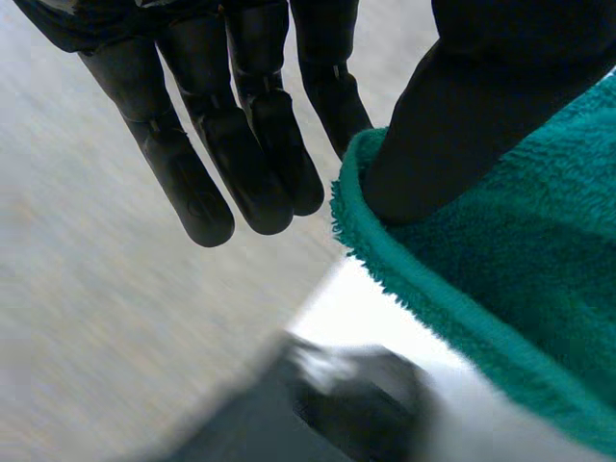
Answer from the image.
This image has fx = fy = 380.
- What's the range from the camera to the spot at pixel (173, 392)?
a. 12.2 centimeters
b. 118.6 centimeters
c. 26.0 centimeters
d. 55.5 centimeters
- d.
- I'd like the distance from the camera to the spot at pixel (293, 324).
a. 32.6 centimeters
b. 61.9 centimeters
- b.
- Estimate how far from the lens the spot at pixel (154, 315) is.
a. 113.2 centimeters
b. 54.9 centimeters
- b.
